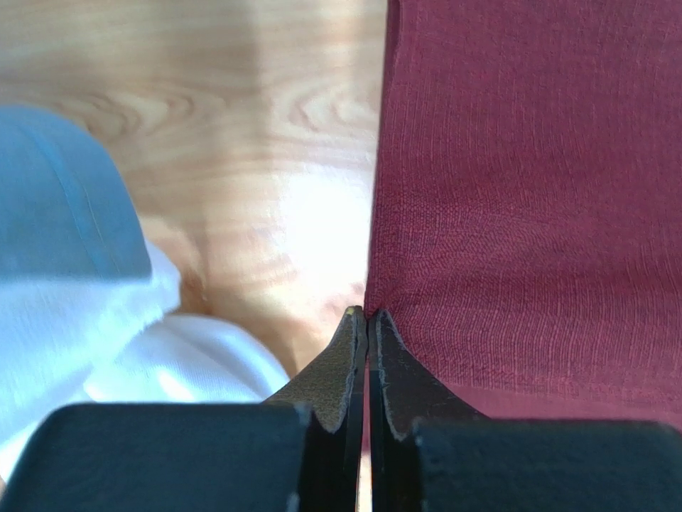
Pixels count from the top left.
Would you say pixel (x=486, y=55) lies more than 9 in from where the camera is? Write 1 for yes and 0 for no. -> 0
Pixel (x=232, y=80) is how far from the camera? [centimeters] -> 22.4
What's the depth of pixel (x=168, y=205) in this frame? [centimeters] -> 25.0
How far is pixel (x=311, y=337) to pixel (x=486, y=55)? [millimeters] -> 169
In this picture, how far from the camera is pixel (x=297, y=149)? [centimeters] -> 23.0
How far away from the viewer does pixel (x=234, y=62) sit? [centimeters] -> 22.1
